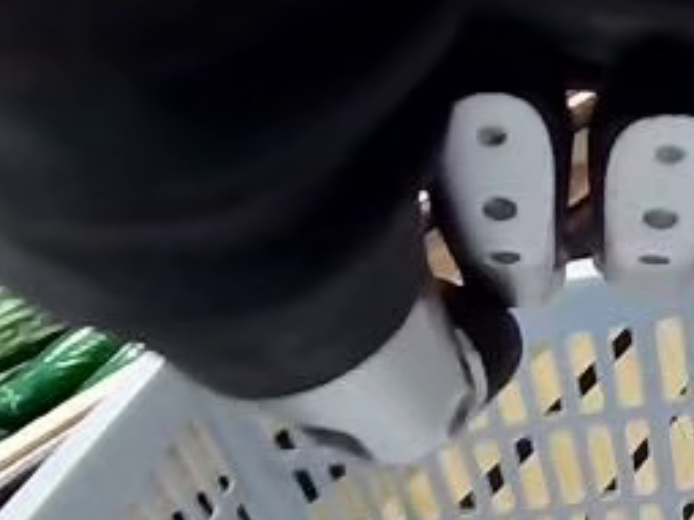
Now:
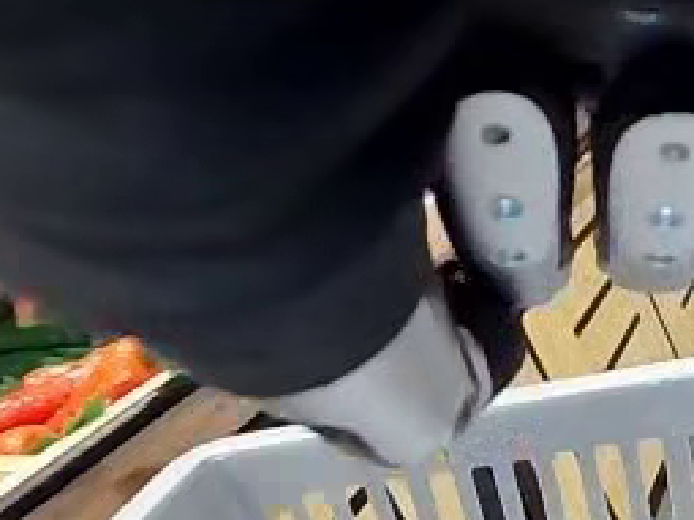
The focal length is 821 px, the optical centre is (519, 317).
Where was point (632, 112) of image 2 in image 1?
on the gripper
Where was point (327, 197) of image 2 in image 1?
on the gripper
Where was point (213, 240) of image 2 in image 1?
on the gripper
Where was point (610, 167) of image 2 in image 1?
on the gripper
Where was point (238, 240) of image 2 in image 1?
on the gripper
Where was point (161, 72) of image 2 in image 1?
on the gripper
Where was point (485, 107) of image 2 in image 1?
on the gripper
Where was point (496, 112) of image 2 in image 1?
on the gripper
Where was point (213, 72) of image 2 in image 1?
on the gripper
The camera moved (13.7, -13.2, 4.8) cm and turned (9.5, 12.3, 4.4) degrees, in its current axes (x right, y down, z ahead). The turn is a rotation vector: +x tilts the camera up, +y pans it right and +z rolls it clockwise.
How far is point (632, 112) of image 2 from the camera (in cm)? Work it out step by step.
Same point in image 1: it moves with the camera, so can't triangulate
Estimated depth ≈ 7.4 cm
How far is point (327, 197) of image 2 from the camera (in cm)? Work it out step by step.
Same point in image 1: it moves with the camera, so can't triangulate
Estimated depth ≈ 6.6 cm
